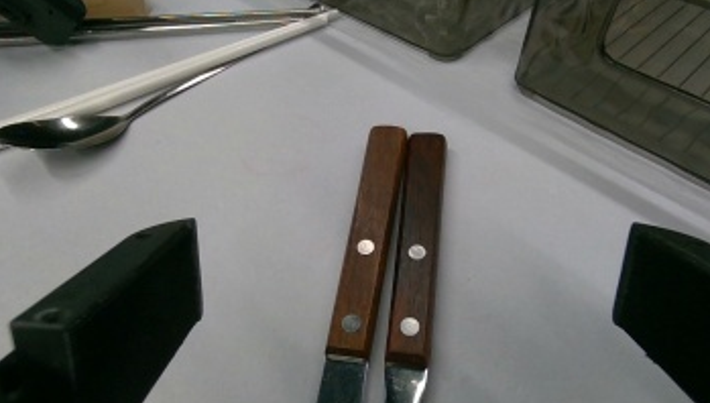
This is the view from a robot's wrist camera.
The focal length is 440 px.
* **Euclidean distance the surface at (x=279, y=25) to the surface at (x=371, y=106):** 9.8 centimeters
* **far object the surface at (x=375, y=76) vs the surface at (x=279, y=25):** The surface at (x=279, y=25)
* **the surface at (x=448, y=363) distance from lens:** 13.3 centimeters
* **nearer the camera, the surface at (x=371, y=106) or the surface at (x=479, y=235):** The surface at (x=479, y=235)
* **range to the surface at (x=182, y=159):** 19.8 centimeters
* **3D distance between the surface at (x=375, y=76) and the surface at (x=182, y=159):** 10.3 centimeters
